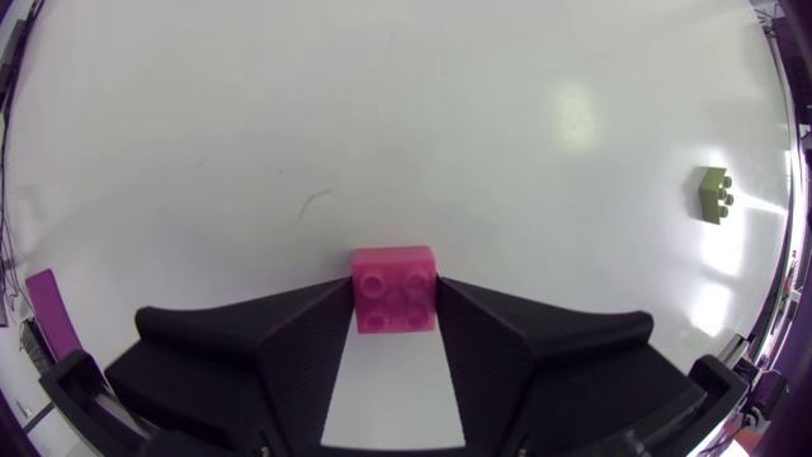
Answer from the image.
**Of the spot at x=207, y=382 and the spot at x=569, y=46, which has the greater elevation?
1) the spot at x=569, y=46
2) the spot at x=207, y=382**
2

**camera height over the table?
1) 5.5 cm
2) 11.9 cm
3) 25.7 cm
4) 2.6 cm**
2

